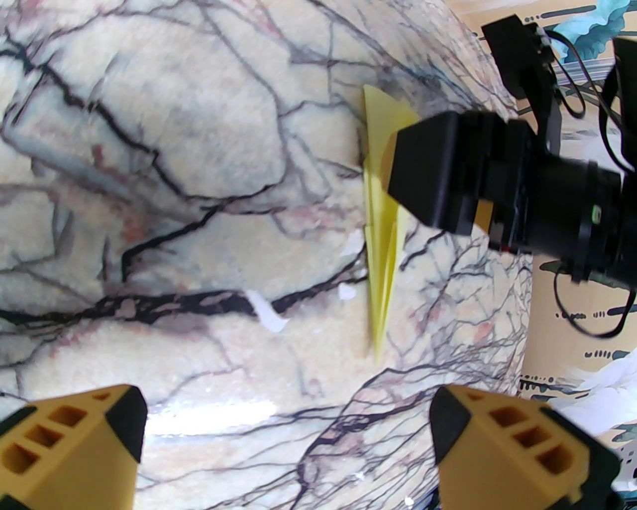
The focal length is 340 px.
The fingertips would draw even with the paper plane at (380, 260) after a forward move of 12.9 centimeters.
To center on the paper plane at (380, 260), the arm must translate right.
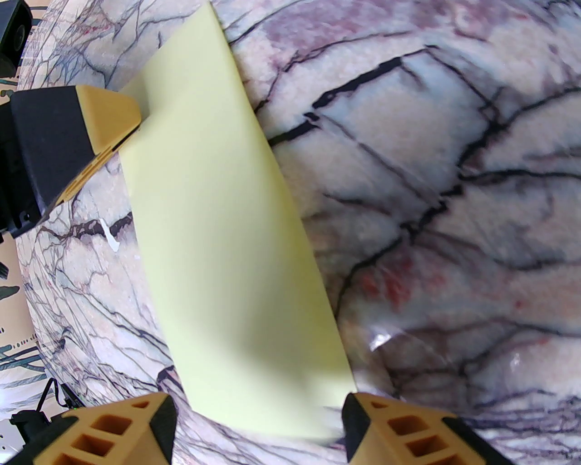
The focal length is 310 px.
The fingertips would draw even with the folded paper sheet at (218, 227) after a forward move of 5.9 centimeters.
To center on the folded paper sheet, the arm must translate left.
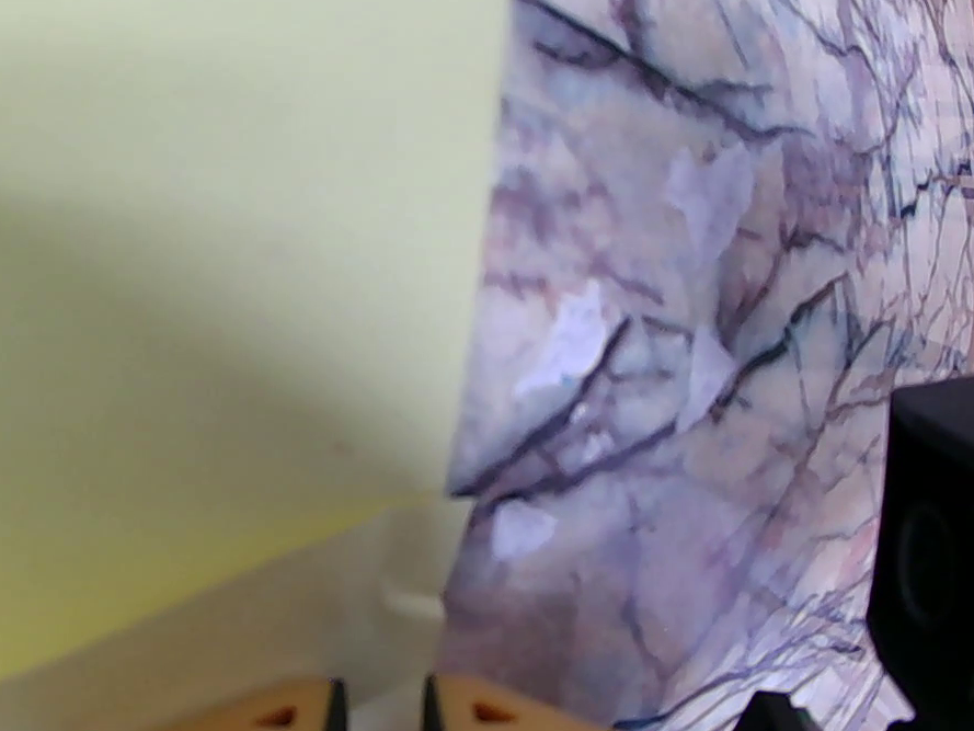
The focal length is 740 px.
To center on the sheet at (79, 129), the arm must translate left.
